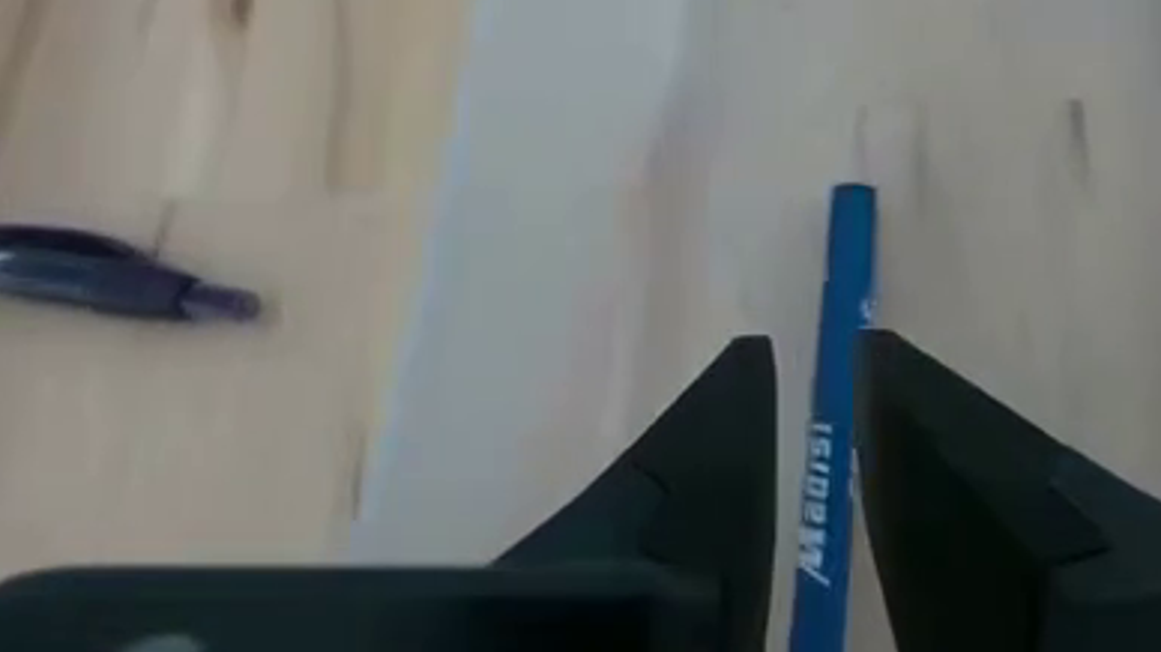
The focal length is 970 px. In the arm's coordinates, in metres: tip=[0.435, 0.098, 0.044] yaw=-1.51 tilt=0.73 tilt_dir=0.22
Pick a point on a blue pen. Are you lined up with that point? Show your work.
Blue pen: pixel (818, 626)
Where the gripper would land if it went straight down: (826, 430)
Gap right in the image ~ -0.001 m
Gap up in the image ~ -0.027 m
Image right, in the arm's axes = (cos(yaw), sin(yaw)) = (cos(-1.51), sin(-1.51)) = (0.061, -0.998)
Image up, in the arm's axes = (-sin(yaw), cos(yaw)) = (0.998, 0.061)
Move = gap right * image right + gap up * image up = -0.001 * (0.061, -0.998) + (-0.027) * (0.998, 0.061) = (-0.027, -0.001) m
Goal = tip + move = (0.435, 0.098) + (-0.027, -0.001) = (0.408, 0.097) m
Length of the move = sqrt((-0.027)**2 + (-0.001)**2) = 0.027 m
Lined up (within 0.02 m)? 0.027 >= 0.02, so no
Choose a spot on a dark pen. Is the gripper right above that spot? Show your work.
Dark pen: pixel (61, 267)
Where the gripper would land if it went straight down: (826, 430)
Gap right in the image ~ -0.132 m
Gap up in the image ~ 0.030 m
Image right, in the arm's axes = (cos(yaw), sin(yaw)) = (cos(-1.51), sin(-1.51)) = (0.061, -0.998)
Image up, in the arm's axes = (-sin(yaw), cos(yaw)) = (0.998, 0.061)
Move = gap right * image right + gap up * image up = -0.132 * (0.061, -0.998) + 0.030 * (0.998, 0.061) = (0.022, 0.134) m
Goal = tip + move = (0.435, 0.098) + (0.022, 0.134) = (0.457, 0.232) m
Length of the move = sqrt(0.022**2 + 0.134**2) = 0.136 m
Lined up (within 0.02 m)? 0.136 >= 0.02, so no
